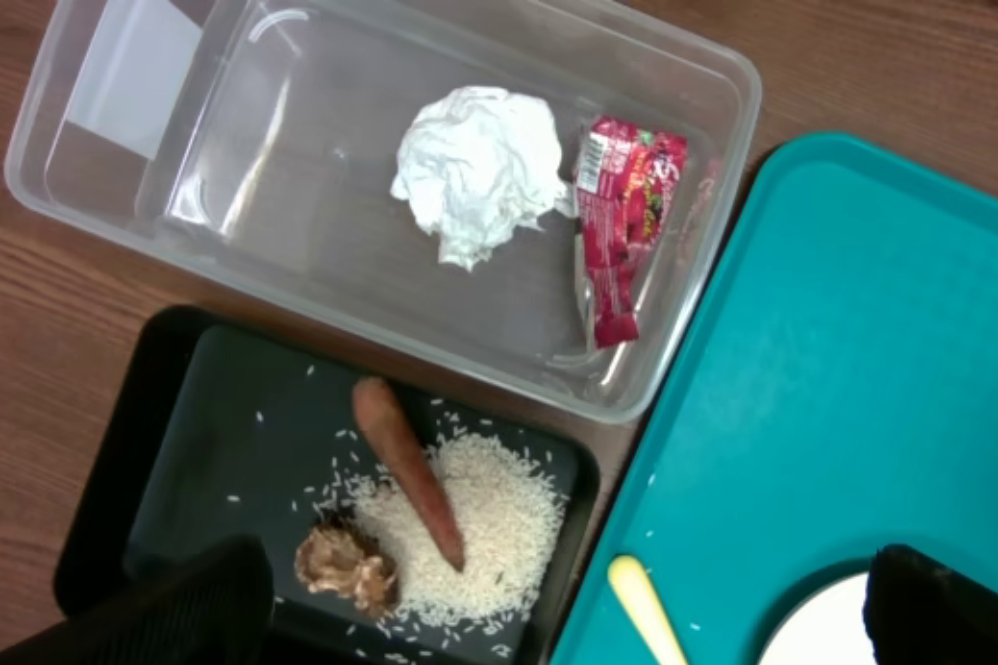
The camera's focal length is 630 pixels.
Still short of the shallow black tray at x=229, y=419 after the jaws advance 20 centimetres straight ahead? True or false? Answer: true
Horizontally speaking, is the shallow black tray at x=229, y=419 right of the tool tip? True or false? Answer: false
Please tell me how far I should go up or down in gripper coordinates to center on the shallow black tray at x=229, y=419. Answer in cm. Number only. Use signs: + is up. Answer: -13.6
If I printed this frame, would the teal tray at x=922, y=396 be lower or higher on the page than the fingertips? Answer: higher
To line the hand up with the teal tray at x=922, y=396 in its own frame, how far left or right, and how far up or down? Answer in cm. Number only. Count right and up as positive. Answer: 22.3, -13.0
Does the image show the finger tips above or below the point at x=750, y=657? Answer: above
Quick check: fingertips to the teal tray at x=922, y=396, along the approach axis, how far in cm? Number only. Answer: 27.2
